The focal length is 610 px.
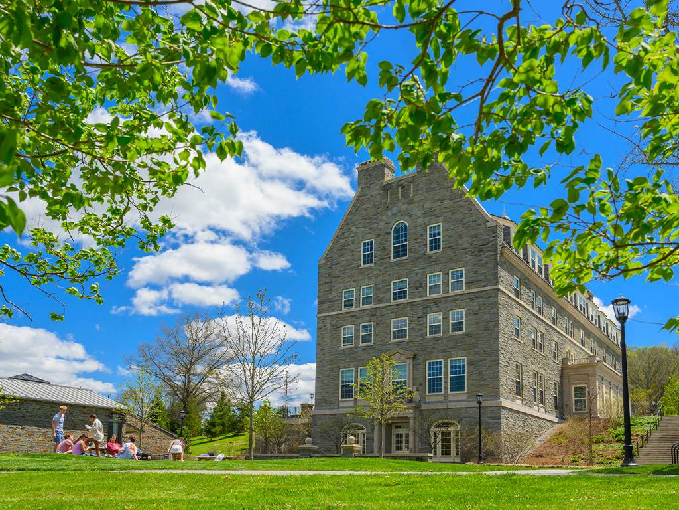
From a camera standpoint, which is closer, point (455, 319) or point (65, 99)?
point (65, 99)

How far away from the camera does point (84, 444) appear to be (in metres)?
22.9

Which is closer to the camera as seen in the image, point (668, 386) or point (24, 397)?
point (24, 397)

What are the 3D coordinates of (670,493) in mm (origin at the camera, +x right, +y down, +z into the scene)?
(5618, 4044, 10391)

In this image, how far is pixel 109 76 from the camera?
689 centimetres

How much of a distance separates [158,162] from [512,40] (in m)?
4.32

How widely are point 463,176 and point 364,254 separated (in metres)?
35.9

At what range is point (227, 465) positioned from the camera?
1872cm

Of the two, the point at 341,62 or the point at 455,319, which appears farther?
the point at 455,319

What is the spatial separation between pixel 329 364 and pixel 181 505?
33016mm

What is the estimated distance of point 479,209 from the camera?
126ft

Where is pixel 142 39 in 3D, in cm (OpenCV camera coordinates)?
(-226, -247, 702)

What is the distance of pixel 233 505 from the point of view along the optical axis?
9.24m

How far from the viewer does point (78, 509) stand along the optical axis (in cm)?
899

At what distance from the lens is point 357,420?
38.9 meters

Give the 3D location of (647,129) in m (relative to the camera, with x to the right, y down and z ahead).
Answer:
(3.25, -1.32, 6.46)

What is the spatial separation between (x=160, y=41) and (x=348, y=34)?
2.15 m

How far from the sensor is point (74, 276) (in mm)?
12234

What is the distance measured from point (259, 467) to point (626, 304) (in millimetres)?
13378

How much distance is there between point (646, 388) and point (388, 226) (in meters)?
48.0

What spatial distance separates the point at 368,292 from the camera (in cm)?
4178

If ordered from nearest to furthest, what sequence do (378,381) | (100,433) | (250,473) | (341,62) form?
(341,62) < (250,473) < (100,433) < (378,381)

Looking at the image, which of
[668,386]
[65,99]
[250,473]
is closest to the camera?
[65,99]
